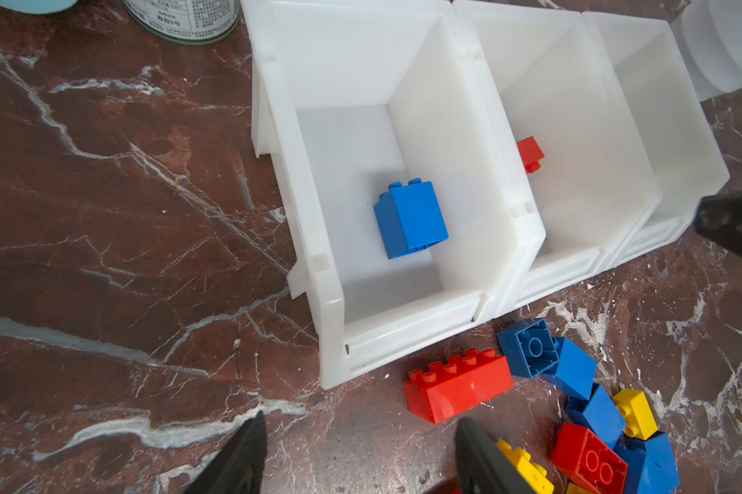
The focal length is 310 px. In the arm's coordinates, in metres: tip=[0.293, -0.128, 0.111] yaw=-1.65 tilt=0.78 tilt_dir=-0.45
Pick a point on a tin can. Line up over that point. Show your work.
Tin can: at (192, 15)
Going straight down, the gripper lands at: (300, 391)
Error right in the picture ≈ -0.079 m
Error up in the picture ≈ 0.207 m
Picture right, in the arm's axes = (cos(yaw), sin(yaw)) = (cos(-1.65), sin(-1.65)) = (-0.079, -0.997)
Picture up, in the arm's axes = (-sin(yaw), cos(yaw)) = (0.997, -0.079)
Move = error right * picture right + error up * picture up = -0.079 * (-0.079, -0.997) + 0.207 * (0.997, -0.079) = (0.213, 0.062) m
Goal = tip + move = (0.293, -0.128) + (0.213, 0.062) = (0.506, -0.066) m
Distance to move = sqrt(0.213^2 + 0.062^2) = 0.222 m
Lined up to begin with (within 0.02 m)? 0.222 >= 0.02, so no
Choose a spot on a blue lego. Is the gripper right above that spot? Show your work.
Blue lego: at (406, 208)
Going straight down, the gripper lands at: (300, 391)
Error right in the picture ≈ 0.057 m
Error up in the picture ≈ 0.104 m
Picture right, in the arm's axes = (cos(yaw), sin(yaw)) = (cos(-1.65), sin(-1.65)) = (-0.079, -0.997)
Picture up, in the arm's axes = (-sin(yaw), cos(yaw)) = (0.997, -0.079)
Move = error right * picture right + error up * picture up = 0.057 * (-0.079, -0.997) + 0.104 * (0.997, -0.079) = (0.099, -0.065) m
Goal = tip + move = (0.293, -0.128) + (0.099, -0.065) = (0.392, -0.193) m
Distance to move = sqrt(0.099^2 + (-0.065)^2) = 0.118 m
Lined up (within 0.02 m)? 0.118 >= 0.02, so no
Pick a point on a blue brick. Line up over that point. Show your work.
Blue brick: at (571, 374)
Going straight down, the gripper lands at: (300, 391)
Error right in the picture ≈ 0.210 m
Error up in the picture ≈ 0.003 m
Picture right, in the arm's axes = (cos(yaw), sin(yaw)) = (cos(-1.65), sin(-1.65)) = (-0.079, -0.997)
Picture up, in the arm's axes = (-sin(yaw), cos(yaw)) = (0.997, -0.079)
Move = error right * picture right + error up * picture up = 0.210 * (-0.079, -0.997) + 0.003 * (0.997, -0.079) = (-0.014, -0.210) m
Goal = tip + move = (0.293, -0.128) + (-0.014, -0.210) = (0.279, -0.338) m
Distance to move = sqrt((-0.014)^2 + (-0.210)^2) = 0.210 m
Lined up to begin with (within 0.02 m)? 0.210 >= 0.02, so no
